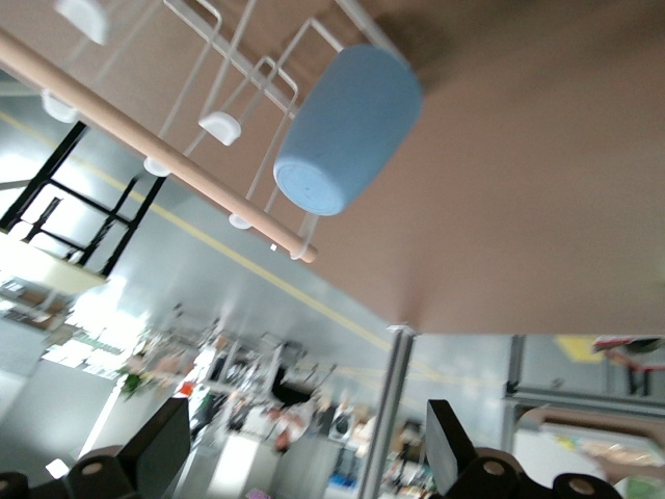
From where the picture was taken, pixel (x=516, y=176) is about 40.5 cm away.
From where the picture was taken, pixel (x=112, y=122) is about 22.7 cm away.
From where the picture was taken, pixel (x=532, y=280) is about 57.7 cm away.
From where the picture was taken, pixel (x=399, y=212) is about 52.4 cm away.
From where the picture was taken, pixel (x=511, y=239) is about 50.4 cm away.
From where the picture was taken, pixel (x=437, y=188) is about 45.9 cm away.
